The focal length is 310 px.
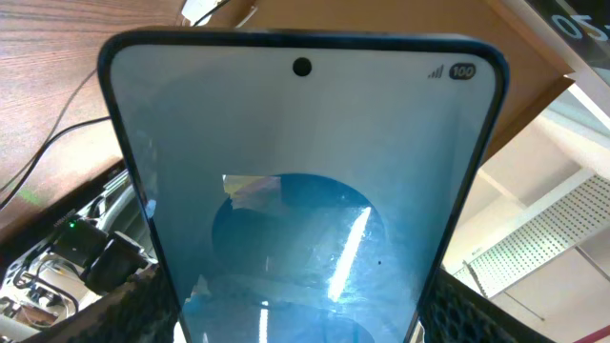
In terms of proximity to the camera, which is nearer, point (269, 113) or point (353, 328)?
point (269, 113)

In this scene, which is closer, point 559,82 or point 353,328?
point 353,328

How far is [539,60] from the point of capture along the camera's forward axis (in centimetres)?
79.5

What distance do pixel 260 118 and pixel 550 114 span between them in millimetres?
2089

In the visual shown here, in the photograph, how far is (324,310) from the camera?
9.6 centimetres

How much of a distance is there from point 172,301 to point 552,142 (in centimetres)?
253.4

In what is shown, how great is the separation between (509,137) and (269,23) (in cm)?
73.2

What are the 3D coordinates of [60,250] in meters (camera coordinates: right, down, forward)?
(-0.377, 0.120, 0.470)

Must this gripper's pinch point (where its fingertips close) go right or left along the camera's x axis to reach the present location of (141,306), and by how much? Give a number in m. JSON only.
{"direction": "left", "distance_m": 0.038}

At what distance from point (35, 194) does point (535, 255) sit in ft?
7.951

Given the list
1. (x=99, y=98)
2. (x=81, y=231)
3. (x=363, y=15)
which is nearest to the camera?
(x=99, y=98)

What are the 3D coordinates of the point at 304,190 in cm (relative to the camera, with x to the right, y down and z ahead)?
(0.0, 0.4, 7.6)

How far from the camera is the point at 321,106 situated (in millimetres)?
66

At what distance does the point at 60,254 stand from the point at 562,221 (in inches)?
98.87

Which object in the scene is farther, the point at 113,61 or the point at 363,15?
the point at 363,15

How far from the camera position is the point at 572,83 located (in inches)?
32.16

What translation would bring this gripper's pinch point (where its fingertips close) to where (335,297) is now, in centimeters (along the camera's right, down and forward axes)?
(1.0, 0.4, -0.2)

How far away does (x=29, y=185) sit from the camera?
377 millimetres

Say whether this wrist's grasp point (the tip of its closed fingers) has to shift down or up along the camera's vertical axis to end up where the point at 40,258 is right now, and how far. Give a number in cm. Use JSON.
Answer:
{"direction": "down", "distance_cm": 9.4}

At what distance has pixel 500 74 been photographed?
6.2 cm

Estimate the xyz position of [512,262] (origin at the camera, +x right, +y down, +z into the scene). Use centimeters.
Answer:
(134.6, 58.9, 199.6)

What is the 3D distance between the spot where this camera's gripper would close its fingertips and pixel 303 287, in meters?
0.004

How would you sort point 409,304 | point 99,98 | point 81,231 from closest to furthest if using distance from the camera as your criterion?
point 409,304
point 99,98
point 81,231

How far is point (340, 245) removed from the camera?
8.4cm

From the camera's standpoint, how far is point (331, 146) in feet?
0.230

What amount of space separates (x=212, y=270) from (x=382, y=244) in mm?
48

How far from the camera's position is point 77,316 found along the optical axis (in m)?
0.060
